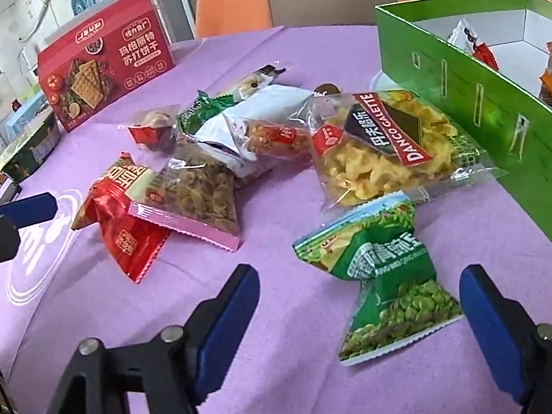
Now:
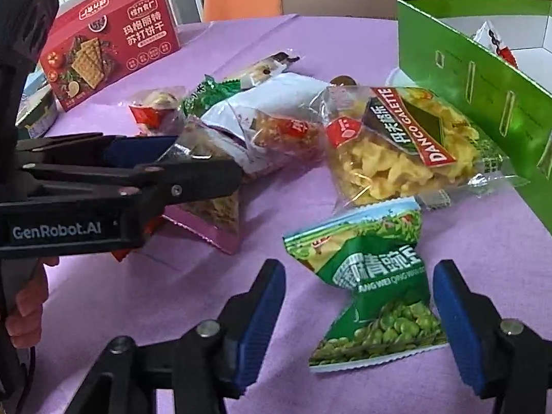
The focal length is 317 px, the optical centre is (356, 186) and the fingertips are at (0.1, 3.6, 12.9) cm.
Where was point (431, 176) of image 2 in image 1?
[410, 174]
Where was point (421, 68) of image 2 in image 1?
[404, 70]
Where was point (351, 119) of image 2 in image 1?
[334, 126]
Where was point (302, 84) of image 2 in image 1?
[288, 94]
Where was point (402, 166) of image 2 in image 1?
[382, 167]
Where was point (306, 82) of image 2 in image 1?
[292, 92]
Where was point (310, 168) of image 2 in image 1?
[301, 170]
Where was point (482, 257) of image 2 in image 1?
[466, 241]
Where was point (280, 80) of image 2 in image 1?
[266, 92]
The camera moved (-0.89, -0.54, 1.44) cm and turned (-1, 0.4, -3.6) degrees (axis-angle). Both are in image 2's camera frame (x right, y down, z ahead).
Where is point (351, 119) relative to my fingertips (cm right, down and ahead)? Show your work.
Same point in image 1: (334, 126)
Lens distortion: small
Corrected for the turn = (334, 126) rotated by (1, -0.4, 3.6) degrees = (336, 119)
Disparity in x = 336 - 351 = -15 px
Pixels from centre = 336 - 356 = -20 px
Depth = (focal length * move right - pixels from centre * move ahead) / disparity = (317 * (-0.89) - (-20) * 1.44) / (-15) = (-282.13 - (-28.8)) / (-15) = -253.33 / (-15) = 16.9 cm
Right of the camera = (x - centre x) * depth / focal length = (351 - 356) * 16.9 / 317 = -0.3 cm
Down from the camera = (y - centre y) * depth / focal length = (119 - 186) * 16.9 / 317 = -3.6 cm
From the fingertips = (right, down, depth) - fingertips = (-0.3, -3.6, 16.9) - (0.1, 3.6, 12.9) = (-0.4, -7.2, 4.0) cm
If I closed now, would that point be between the fingertips? no
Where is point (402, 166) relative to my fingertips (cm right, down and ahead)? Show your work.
Same point in image 1: (382, 167)
Lens distortion: small
Corrected for the turn = (382, 167) rotated by (1, -0.4, 3.6) degrees = (381, 163)
Disparity in x = 381 - 402 = -21 px
Pixels from centre = 381 - 356 = 25 px
Depth = (focal length * move right - pixels from centre * move ahead) / disparity = (317 * (-0.89) - 25 * 1.44) / (-21) = (-282.13 - 36) / (-21) = -318.13 / (-21) = 15.1 cm
Right of the camera = (x - centre x) * depth / focal length = (402 - 356) * 15.1 / 317 = 2.2 cm
Down from the camera = (y - centre y) * depth / focal length = (166 - 186) * 15.1 / 317 = -1.0 cm
From the fingertips = (right, down, depth) - fingertips = (2.2, -1.0, 15.1) - (0.1, 3.6, 12.9) = (2.1, -4.6, 2.2) cm
If I closed now, would that point be between the fingertips? no
